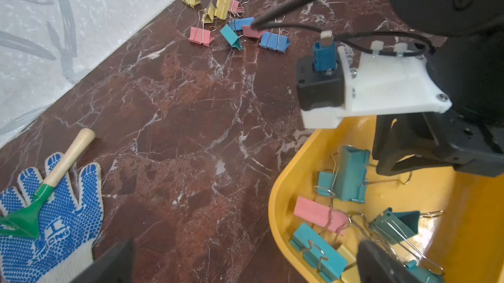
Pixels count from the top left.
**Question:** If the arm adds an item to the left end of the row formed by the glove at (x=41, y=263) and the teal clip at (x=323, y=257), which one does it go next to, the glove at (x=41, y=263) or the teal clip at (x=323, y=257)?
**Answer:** the glove

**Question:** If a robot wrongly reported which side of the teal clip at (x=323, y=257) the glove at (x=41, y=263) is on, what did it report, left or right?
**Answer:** right

